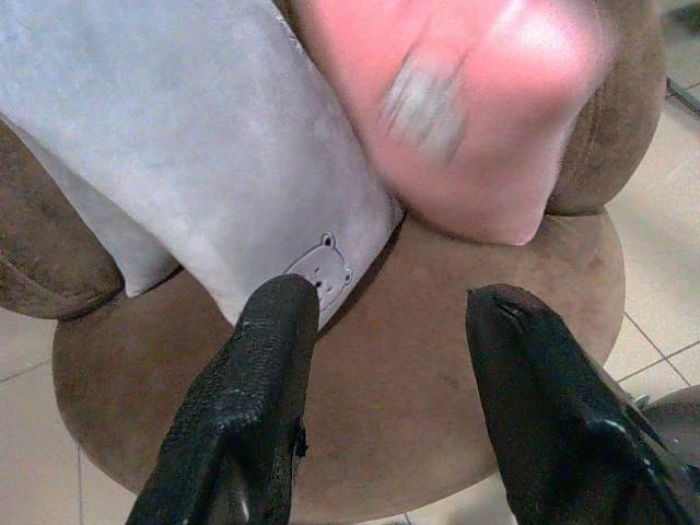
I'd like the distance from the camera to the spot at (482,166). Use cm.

It's about 39.9 cm away.

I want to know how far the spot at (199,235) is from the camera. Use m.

Approximately 0.375 m.

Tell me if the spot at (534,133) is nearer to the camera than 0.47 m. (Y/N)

Y.

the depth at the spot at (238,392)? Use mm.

Roughly 61 mm.

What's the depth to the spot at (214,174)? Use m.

Looks like 0.363 m.

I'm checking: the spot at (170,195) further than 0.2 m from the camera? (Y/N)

Y.

